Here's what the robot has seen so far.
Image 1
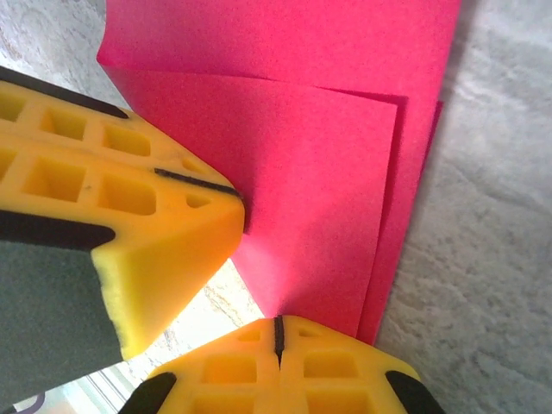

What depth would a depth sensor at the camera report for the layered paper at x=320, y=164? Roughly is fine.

0.07 m

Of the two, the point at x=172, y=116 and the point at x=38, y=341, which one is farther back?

The point at x=172, y=116

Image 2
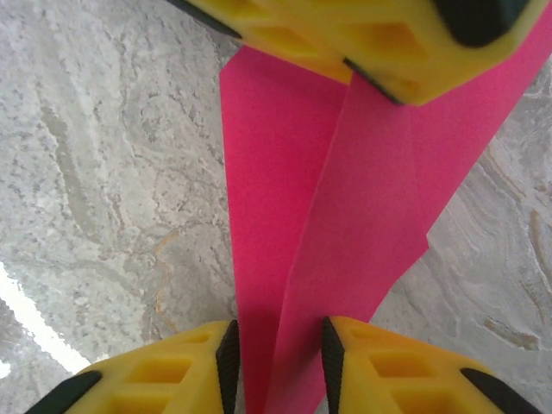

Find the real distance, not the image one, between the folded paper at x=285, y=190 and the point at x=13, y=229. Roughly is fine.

0.08 m

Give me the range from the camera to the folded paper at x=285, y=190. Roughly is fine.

0.12 m

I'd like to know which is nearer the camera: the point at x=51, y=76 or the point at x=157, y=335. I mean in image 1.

The point at x=157, y=335

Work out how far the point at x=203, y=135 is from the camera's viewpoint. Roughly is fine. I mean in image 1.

0.08 m

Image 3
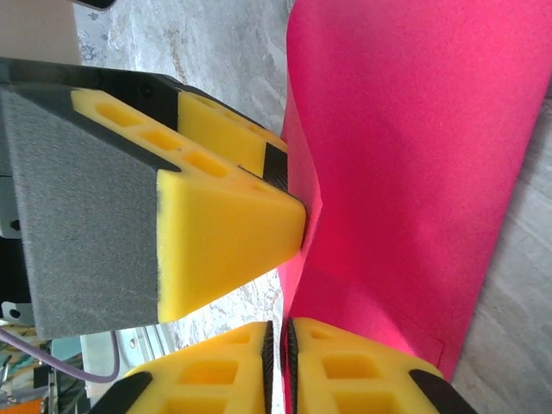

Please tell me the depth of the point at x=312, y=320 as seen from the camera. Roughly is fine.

0.09 m

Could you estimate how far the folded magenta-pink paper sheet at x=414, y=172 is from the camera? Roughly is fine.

0.09 m

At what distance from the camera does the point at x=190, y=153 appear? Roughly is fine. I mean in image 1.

0.09 m

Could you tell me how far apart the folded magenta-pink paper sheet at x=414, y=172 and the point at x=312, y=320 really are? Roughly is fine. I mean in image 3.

0.05 m

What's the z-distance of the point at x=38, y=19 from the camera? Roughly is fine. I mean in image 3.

0.11 m

